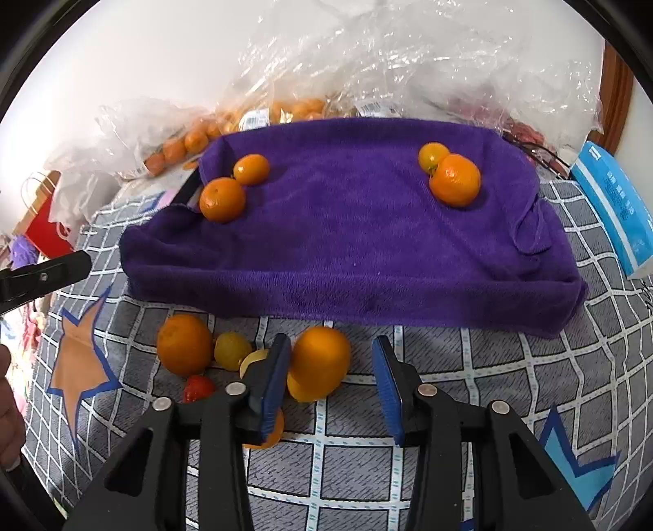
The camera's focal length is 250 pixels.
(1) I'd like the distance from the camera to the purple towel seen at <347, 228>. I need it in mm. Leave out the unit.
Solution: 185
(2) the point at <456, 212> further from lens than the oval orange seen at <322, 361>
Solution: yes
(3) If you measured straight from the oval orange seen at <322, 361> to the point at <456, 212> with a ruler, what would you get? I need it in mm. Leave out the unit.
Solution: 154
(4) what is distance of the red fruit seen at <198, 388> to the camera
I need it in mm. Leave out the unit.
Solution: 120
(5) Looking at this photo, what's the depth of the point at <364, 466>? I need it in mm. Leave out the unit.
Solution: 104
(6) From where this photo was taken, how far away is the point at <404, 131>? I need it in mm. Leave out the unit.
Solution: 223
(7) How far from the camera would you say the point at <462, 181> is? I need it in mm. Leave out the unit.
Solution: 158
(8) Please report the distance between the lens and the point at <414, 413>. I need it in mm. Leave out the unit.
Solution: 65
